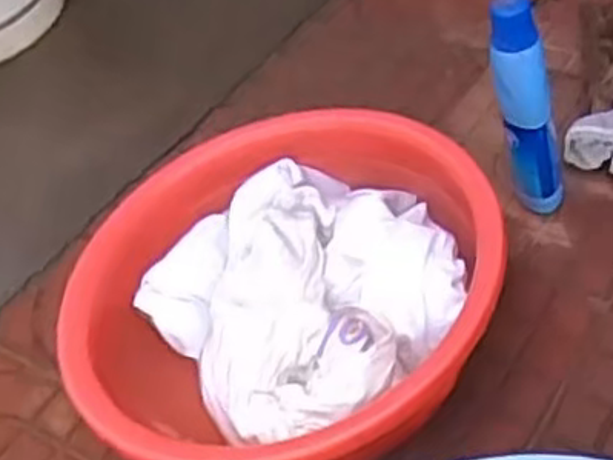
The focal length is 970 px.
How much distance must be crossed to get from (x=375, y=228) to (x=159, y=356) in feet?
0.716

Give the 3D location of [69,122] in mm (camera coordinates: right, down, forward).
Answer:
(-296, -141, 1300)

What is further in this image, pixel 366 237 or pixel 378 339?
pixel 366 237

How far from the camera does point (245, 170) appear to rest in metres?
0.985

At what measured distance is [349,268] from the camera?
88.9 centimetres

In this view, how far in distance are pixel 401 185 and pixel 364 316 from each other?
7.17 inches

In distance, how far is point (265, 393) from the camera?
0.829 meters

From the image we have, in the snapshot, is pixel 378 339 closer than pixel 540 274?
Yes

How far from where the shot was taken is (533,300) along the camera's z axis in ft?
3.005

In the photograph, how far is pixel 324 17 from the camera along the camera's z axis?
1318mm

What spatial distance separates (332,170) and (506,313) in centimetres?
23.1

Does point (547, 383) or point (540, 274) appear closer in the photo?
point (547, 383)

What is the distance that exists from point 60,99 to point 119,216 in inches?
16.30

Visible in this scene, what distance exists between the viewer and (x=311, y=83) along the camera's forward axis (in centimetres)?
123.9

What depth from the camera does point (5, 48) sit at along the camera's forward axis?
1.411 m

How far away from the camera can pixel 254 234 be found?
93.3 centimetres

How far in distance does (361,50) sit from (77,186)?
1.294ft

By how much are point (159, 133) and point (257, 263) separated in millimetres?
447

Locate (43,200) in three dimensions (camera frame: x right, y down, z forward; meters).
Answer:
(-0.318, -0.040, 1.277)

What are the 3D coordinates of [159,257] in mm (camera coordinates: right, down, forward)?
(-135, 24, 964)

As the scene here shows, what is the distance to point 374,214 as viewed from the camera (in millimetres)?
927
